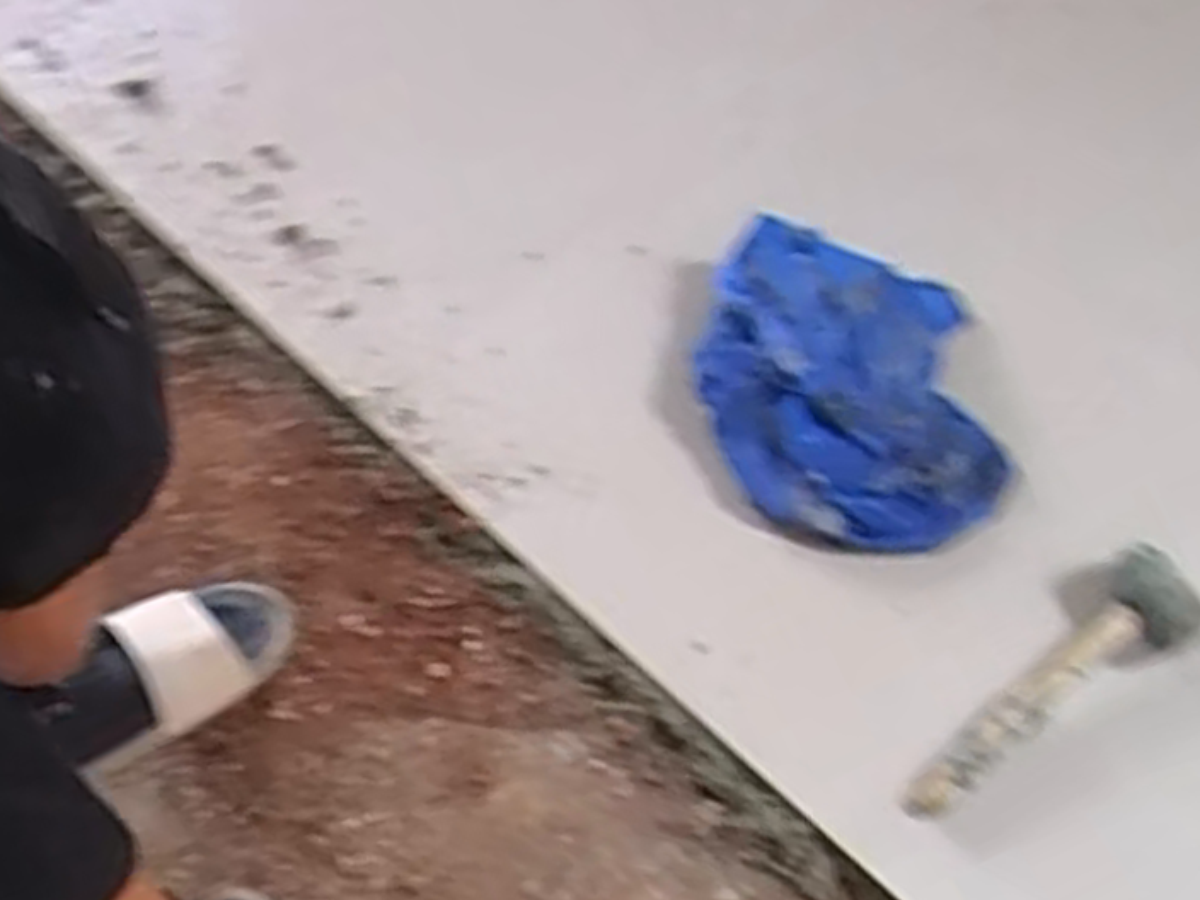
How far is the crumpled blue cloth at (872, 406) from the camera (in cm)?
121.7
